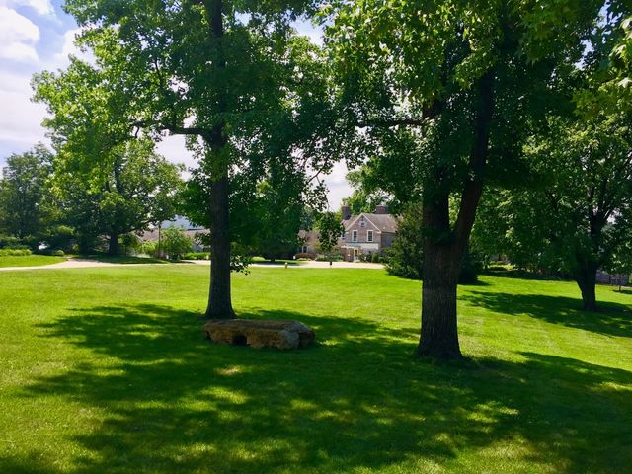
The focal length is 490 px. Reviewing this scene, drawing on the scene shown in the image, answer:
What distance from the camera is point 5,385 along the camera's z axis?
802 cm

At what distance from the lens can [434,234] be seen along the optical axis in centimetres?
1153

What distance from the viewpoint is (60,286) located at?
23078 millimetres

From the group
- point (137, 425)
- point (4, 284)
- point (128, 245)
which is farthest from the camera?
point (128, 245)

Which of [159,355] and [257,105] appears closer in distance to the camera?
[159,355]

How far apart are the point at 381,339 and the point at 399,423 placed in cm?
785

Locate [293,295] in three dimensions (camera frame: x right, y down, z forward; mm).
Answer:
(-1260, 3331, 27641)

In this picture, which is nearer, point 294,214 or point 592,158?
point 294,214

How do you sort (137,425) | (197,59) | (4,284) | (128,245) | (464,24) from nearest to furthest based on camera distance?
(137,425)
(464,24)
(197,59)
(4,284)
(128,245)

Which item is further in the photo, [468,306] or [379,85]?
[468,306]

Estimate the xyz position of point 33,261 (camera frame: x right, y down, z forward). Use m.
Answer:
(-22.50, 1.92, 38.78)

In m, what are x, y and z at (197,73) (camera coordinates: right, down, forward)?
(-3.84, -5.27, 15.73)

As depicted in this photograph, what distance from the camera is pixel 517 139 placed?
11.7 m

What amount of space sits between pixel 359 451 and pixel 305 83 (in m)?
13.5

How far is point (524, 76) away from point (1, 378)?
11727 mm

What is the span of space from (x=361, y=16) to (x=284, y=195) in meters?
4.22

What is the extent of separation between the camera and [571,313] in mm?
28094

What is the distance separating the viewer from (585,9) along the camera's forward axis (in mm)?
7672

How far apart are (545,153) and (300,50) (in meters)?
9.34

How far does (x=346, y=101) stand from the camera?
1160 cm

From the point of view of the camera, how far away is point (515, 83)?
10.4 meters

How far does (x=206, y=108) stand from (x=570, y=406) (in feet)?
41.2

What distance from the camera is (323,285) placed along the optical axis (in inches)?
1314
